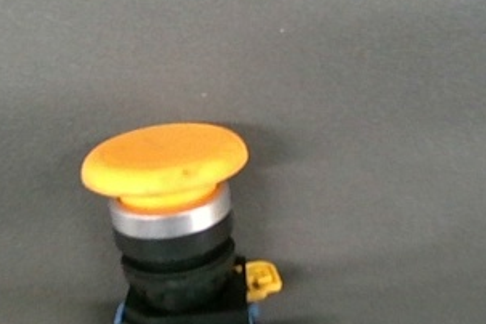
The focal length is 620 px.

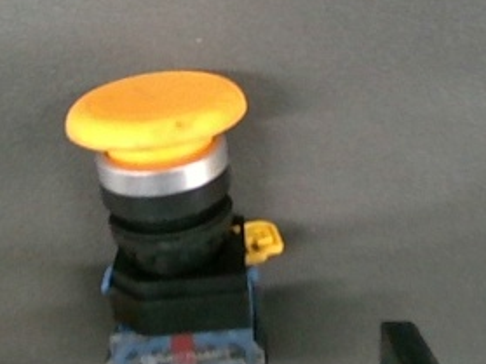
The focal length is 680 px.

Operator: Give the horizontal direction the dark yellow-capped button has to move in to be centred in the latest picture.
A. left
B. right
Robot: B.
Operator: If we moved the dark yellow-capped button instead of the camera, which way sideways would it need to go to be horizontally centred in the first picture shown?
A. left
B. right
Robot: B.
